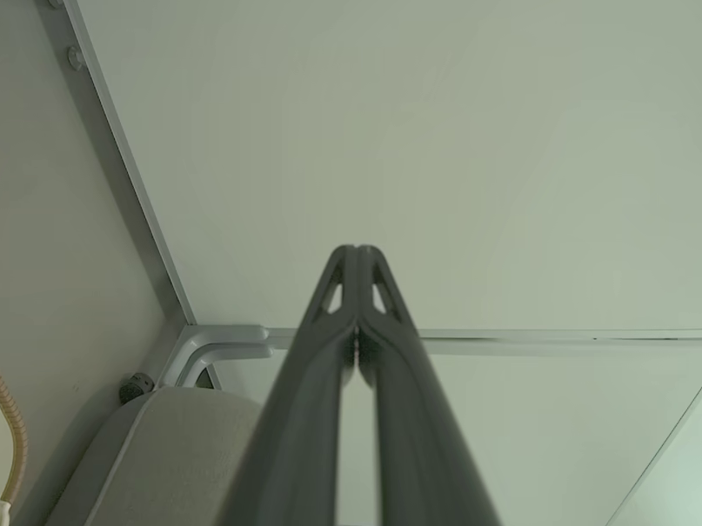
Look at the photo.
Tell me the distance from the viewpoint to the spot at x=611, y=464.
1.152 meters

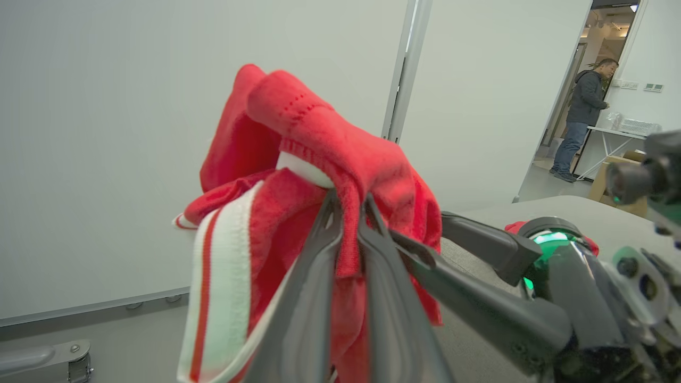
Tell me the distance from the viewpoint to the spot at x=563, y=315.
0.092 meters

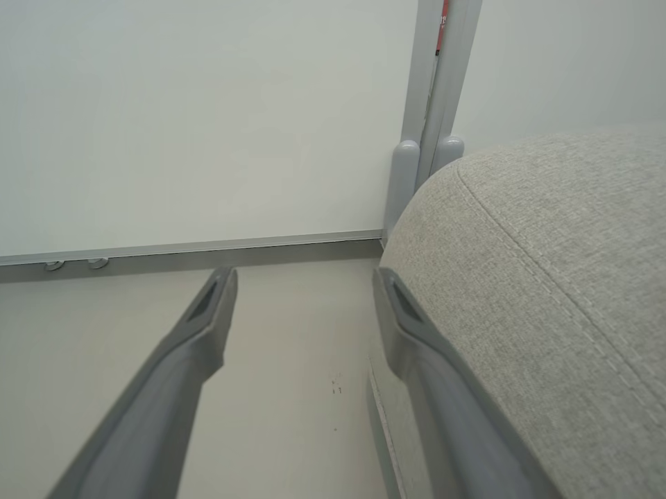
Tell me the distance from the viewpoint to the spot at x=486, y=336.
0.174 meters

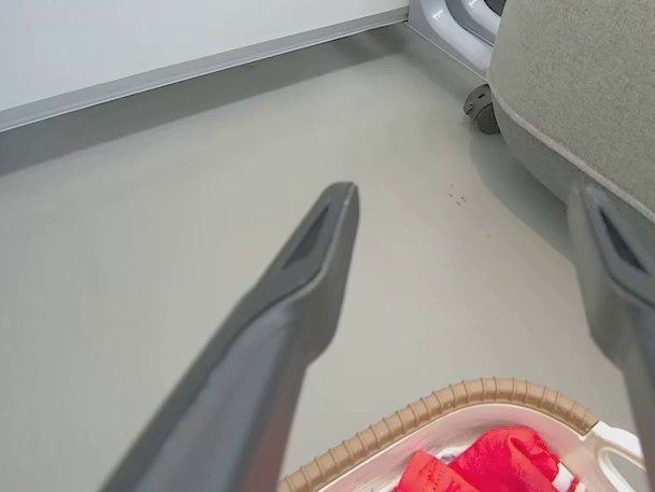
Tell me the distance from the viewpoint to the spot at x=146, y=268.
0.486 meters

